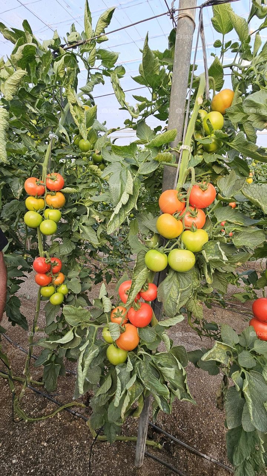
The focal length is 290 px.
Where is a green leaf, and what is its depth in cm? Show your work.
Position in the image: (138, 276)
Edges: (130, 304), (144, 251)
Size in the image = √((144 - 130)² + (304 - 251)²) = 55 px
Actual size ≈ 14.2 cm
Depth = focal length × actual size / size in the image = 290 × 14.2 / 55 = 74.9 cm
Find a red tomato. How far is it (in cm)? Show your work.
Position in the image: (128, 338)
Edges: (123, 350), (134, 325)
Size in the image = √((134 - 123)² + (350 - 325)²) = 27 px
Actual size ≈ 7.0 cm
Depth = focal length × actual size / size in the image = 290 × 7.0 / 27 = 75.2 cm
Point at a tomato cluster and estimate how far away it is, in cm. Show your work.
Position in the image: (182, 227)
Edges: (161, 270), (201, 183)
Size in the image = √((201 - 161)² + (270 - 183)²) = 96 px
Actual size ≈ 23.8 cm
Depth = focal length × actual size / size in the image = 290 × 23.8 / 96 = 71.9 cm
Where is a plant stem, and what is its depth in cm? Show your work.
Position in the image: (190, 134)
Edges: (178, 189), (203, 73)
Size in the image = √((203 - 178)² + (189 - 73)²) = 119 px
Actual size ≈ 30.3 cm
Depth = focal length × actual size / size in the image = 290 × 30.3 / 119 = 73.8 cm
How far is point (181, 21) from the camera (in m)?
0.80
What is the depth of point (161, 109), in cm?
105.1
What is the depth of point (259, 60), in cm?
76.0
